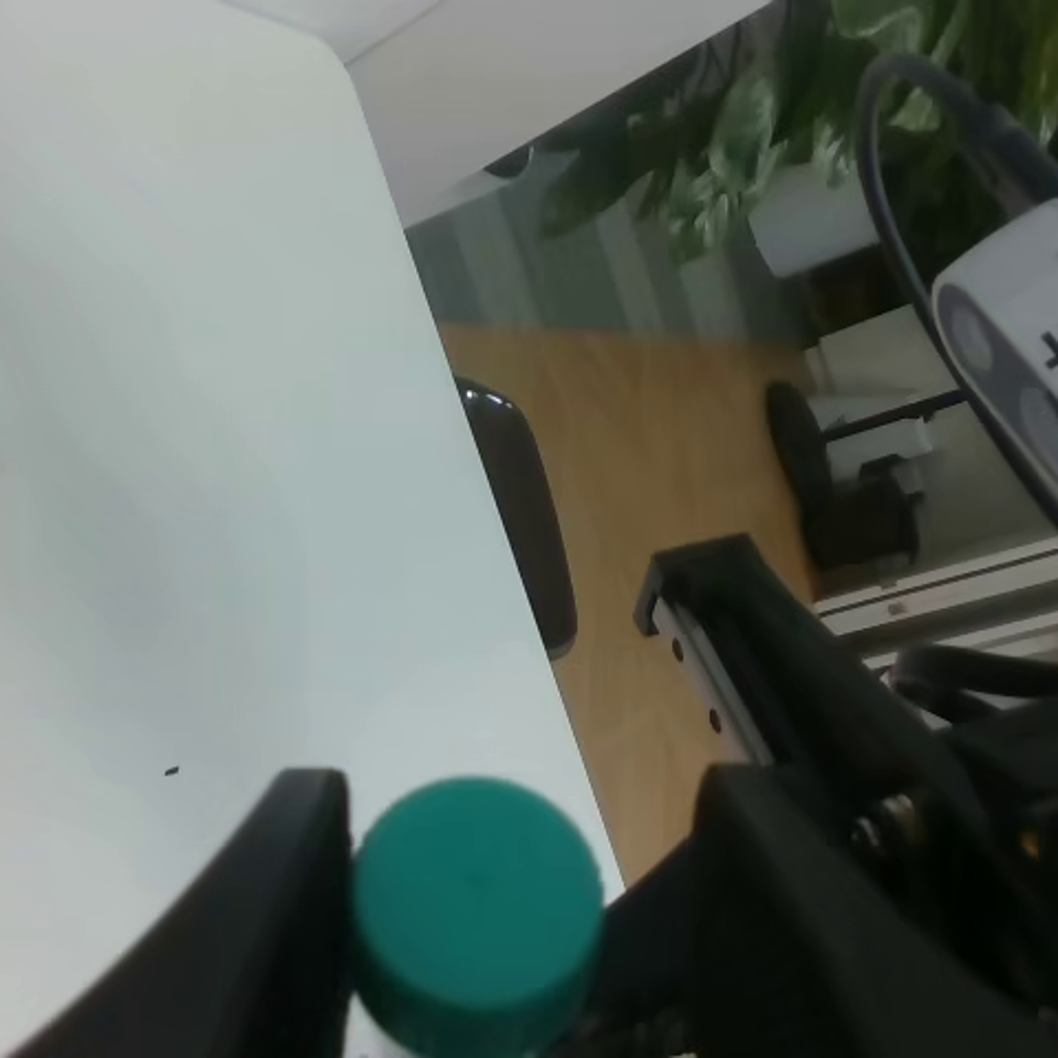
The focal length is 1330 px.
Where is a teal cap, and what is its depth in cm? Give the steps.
Location: (474, 915)
Endpoints: (353, 916), (602, 916)
Span in the image = 602 - 353 = 249 px
Physical span ~ 1.9 cm
Distance from the camera = focal length * physical span / span in the image = 1330 * 1.9 / 249 = 10.1 cm
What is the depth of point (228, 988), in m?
0.084
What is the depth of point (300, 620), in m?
0.464
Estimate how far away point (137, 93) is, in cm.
47.9
